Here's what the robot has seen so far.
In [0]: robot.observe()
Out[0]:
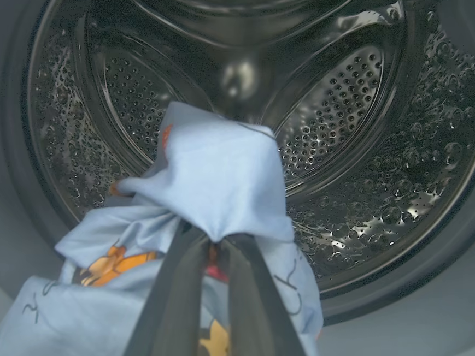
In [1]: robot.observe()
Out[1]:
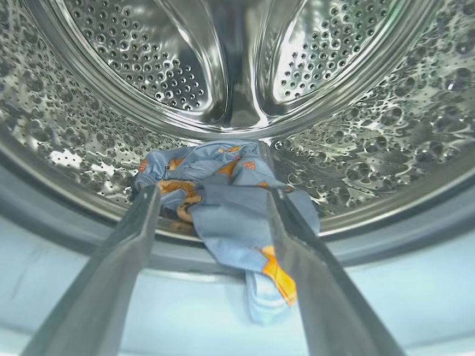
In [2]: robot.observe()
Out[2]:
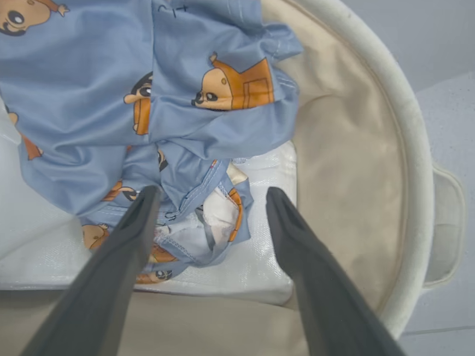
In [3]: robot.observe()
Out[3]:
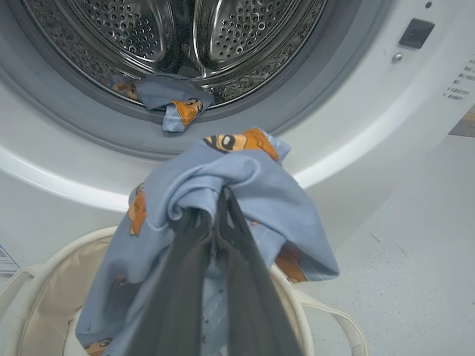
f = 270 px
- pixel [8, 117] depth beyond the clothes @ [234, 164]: 13.0 cm
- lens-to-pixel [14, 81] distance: 20.3 cm
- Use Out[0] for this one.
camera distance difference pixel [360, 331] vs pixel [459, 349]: 5.2 cm
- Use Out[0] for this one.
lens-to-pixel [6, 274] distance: 16.1 cm
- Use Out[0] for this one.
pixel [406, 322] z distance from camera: 19.0 cm
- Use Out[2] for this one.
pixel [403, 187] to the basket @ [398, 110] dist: 4.1 cm
